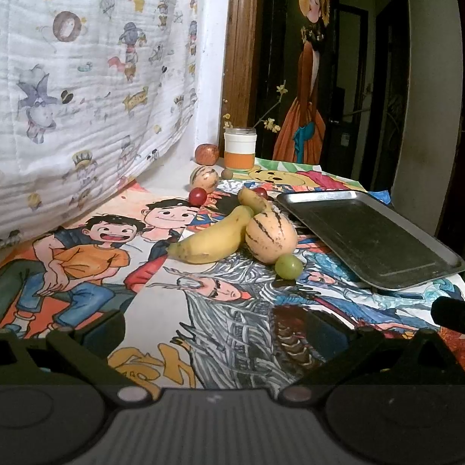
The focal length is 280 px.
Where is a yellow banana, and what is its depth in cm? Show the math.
Location: (213, 243)
Edge pixels: (207, 227), (224, 257)
Size in pixels = sqrt((224 - 207)**2 + (257 - 227)**2) = 34 px
Actual size ~ 3.5 cm
Distance = focal length * actual size / size in pixels = 280 * 3.5 / 34 = 28.8 cm
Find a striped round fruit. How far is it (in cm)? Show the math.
Location: (272, 237)
Edge pixels: (249, 248), (291, 224)
Size in pixels = sqrt((291 - 249)**2 + (248 - 224)**2) = 48 px
Actual size ~ 4.9 cm
Distance = focal length * actual size / size in pixels = 280 * 4.9 / 48 = 28.6 cm
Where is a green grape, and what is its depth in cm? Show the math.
Location: (289, 268)
Edge pixels: (277, 260), (300, 274)
Size in pixels = sqrt((300 - 277)**2 + (274 - 260)**2) = 27 px
Actual size ~ 2.6 cm
Distance = focal length * actual size / size in pixels = 280 * 2.6 / 27 = 27.0 cm
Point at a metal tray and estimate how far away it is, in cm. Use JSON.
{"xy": [388, 252], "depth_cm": 33.8}
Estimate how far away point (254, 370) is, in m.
0.160
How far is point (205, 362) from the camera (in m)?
0.163
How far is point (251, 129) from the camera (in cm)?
68.0
